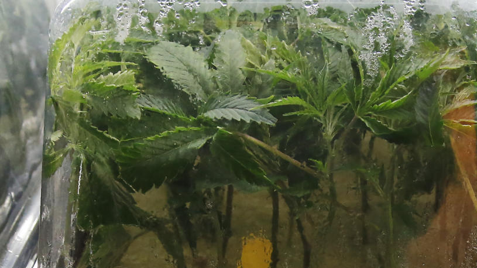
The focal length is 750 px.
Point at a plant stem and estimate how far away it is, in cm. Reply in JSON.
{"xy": [390, 249], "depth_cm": 42.3}
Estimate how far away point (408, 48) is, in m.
0.427
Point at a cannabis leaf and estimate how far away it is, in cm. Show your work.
Pixel: (161, 156)
Endpoints: (121, 175), (213, 130)
Apparent size = √((213 - 121)² + (175 - 130)²) = 102 px
Actual size ≈ 5.2 cm
Distance = focal length × actual size / apparent size = 750 × 5.2 / 102 = 38.2 cm
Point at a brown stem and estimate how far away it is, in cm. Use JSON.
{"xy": [274, 243], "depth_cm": 42.1}
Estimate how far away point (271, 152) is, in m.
0.406
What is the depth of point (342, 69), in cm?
41.1
